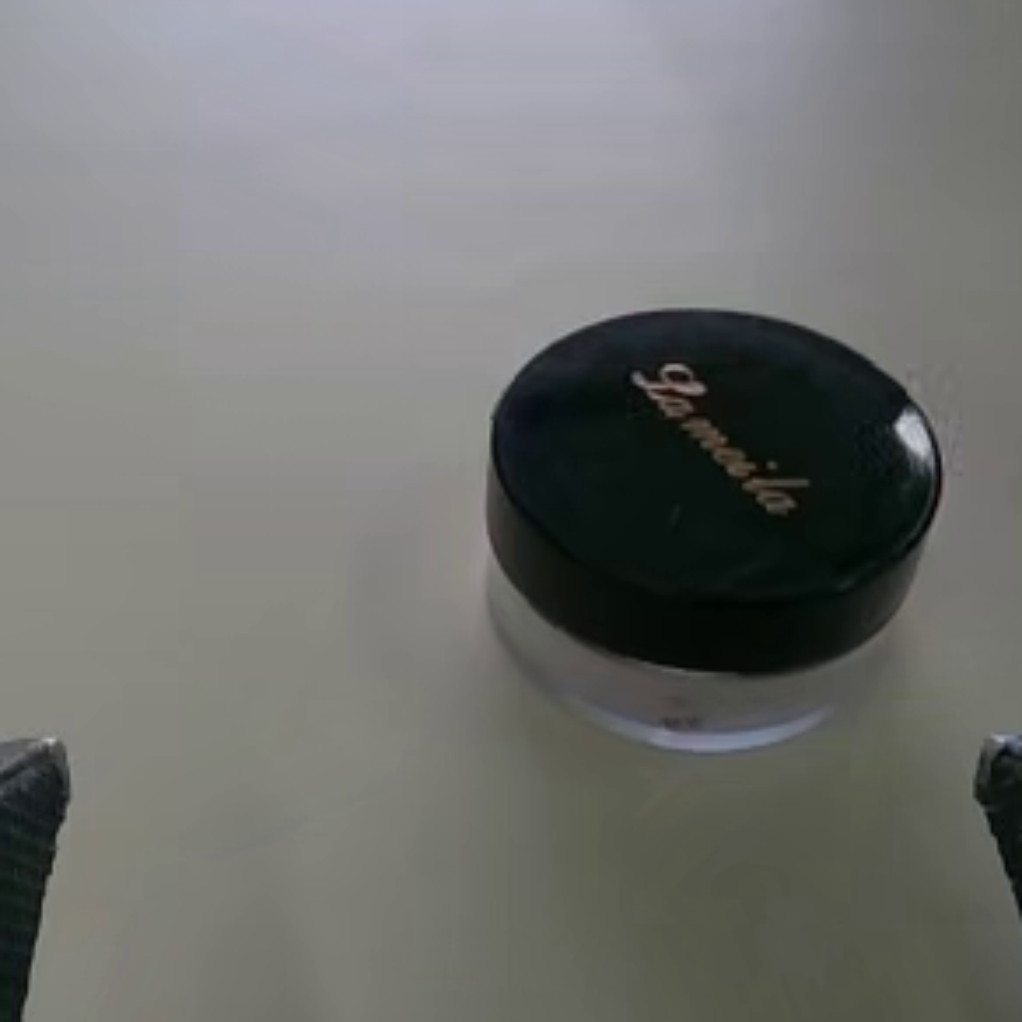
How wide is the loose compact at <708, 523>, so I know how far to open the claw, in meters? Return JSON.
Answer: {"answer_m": 0.048}
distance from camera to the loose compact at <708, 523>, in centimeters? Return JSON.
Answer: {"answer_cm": 15.4}
